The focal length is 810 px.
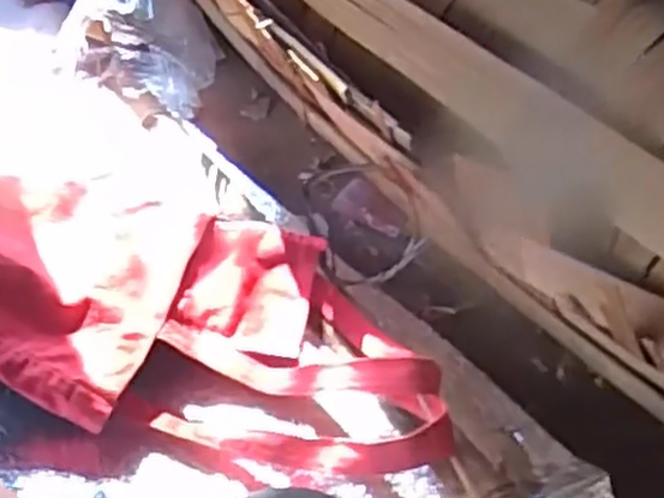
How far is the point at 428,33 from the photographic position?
720 mm

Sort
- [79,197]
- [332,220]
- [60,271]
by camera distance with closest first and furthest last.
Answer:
[60,271] < [79,197] < [332,220]

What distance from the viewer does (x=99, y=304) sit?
651 millimetres

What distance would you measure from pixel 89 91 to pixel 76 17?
106 millimetres

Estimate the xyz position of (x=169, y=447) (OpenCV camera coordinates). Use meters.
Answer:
(-0.126, 0.153, 0.621)

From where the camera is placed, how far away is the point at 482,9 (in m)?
0.745

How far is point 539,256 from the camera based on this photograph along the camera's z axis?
0.625 meters

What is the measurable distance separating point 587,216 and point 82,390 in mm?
390

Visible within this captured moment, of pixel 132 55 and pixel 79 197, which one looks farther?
pixel 132 55

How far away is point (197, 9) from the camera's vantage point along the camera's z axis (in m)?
1.024

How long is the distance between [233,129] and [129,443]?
1.560 ft

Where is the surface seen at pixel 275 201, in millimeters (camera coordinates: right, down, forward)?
(-61, -51, 855)

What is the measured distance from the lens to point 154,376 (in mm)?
643

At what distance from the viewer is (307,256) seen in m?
0.748

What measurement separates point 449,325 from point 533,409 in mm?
105

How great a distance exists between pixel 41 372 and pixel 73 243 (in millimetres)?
151

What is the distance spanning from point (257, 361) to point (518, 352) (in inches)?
9.93

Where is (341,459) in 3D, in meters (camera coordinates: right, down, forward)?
(0.004, 0.146, 0.586)

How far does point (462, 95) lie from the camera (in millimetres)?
736

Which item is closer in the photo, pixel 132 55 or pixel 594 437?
pixel 594 437

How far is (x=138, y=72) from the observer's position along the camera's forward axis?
3.201ft

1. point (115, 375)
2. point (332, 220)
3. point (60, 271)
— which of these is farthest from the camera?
point (332, 220)
